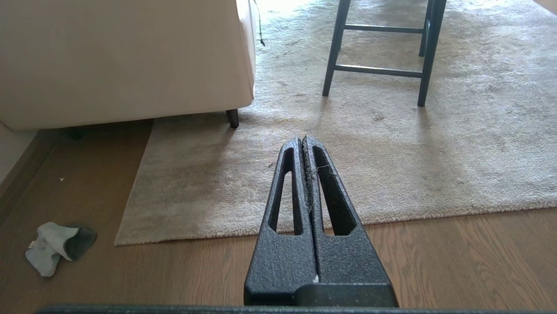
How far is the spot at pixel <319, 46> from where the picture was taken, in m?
1.402
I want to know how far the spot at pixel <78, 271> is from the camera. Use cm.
78.0
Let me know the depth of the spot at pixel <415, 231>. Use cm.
76.2
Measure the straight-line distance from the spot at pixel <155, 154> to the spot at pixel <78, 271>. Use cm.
42.3
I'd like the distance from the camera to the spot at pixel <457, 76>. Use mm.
1164
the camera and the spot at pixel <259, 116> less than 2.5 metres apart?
Yes
